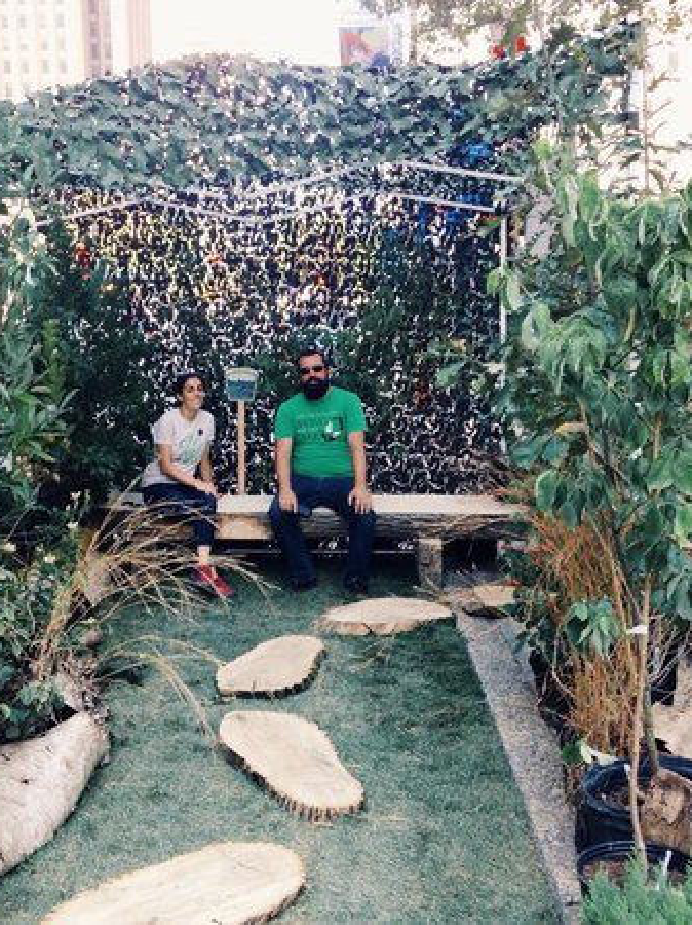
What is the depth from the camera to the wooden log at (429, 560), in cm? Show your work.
Edges: (430, 536), (428, 589)
Physical size parallel to the image plane ~ 29.5 cm
Apparent size = sqrt((430 - 428)**2 + (589 - 536)**2) = 53 px
Focal length ~ 1200 px
Distance from the camera = focal length * physical size / apparent size = 1200 * 29.5 / 53 = 667.9 cm
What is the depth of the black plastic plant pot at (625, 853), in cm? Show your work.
Edges: (577, 875), (691, 858)
Physical size parallel to the image plane ~ 30.8 cm
Apparent size = sqrt((691 - 577)**2 + (875 - 858)**2) = 115 px
Distance from the camera = focal length * physical size / apparent size = 1200 * 30.8 / 115 = 321.4 cm
